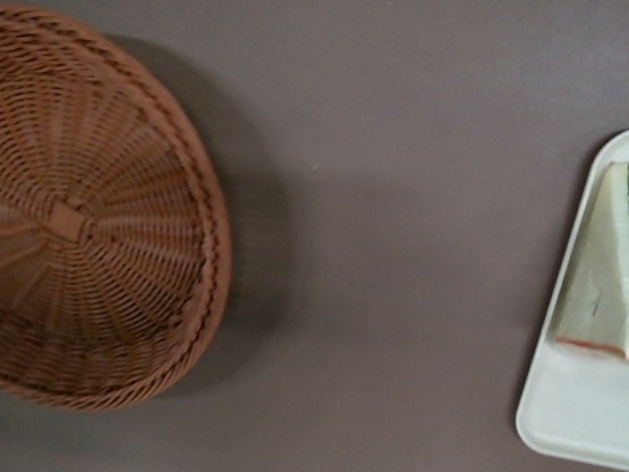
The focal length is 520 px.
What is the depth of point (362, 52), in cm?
35.5
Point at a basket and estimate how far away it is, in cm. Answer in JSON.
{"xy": [88, 222], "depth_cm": 40.1}
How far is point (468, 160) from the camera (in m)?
0.37
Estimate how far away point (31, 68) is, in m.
0.36
